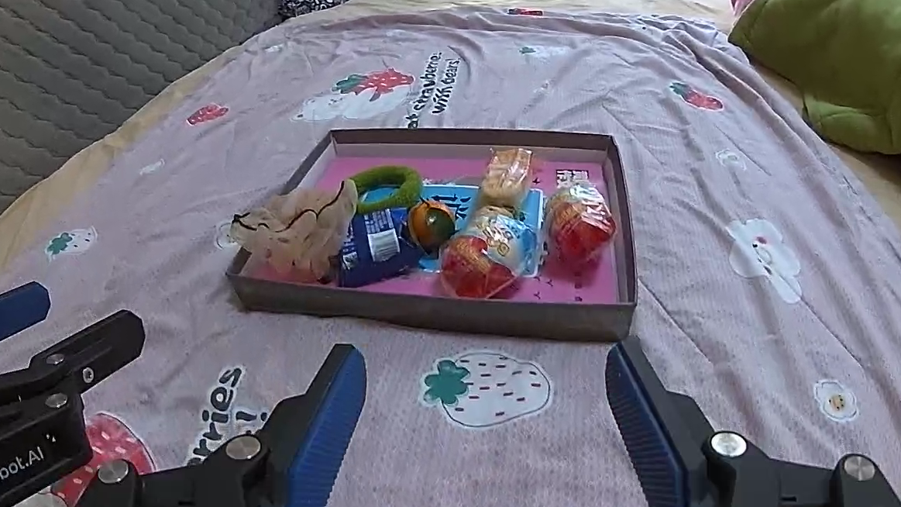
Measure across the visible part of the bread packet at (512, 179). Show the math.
True size ≈ 4.1 cm
Endpoints: (484, 175), (530, 182)
Size in pixels = √((530 - 484)² + (182 - 175)²) = 47 px
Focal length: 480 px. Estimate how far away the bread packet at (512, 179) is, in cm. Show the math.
Depth = focal length · true size / size in pixels = 480 · 4.1 / 47 = 41.9 cm
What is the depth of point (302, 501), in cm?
6.8
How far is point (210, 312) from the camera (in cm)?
32.4
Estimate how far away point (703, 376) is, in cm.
26.7
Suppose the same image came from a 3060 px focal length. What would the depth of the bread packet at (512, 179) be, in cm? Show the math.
Depth = focal length · true size / size in pixels = 3060 · 4.1 / 47 = 266.9 cm
